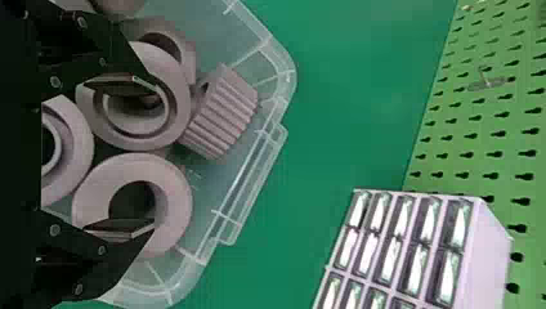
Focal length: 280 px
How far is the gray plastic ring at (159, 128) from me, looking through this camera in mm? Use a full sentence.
The distance from the camera to the gray plastic ring at (159, 128) comes out to 282 millimetres.
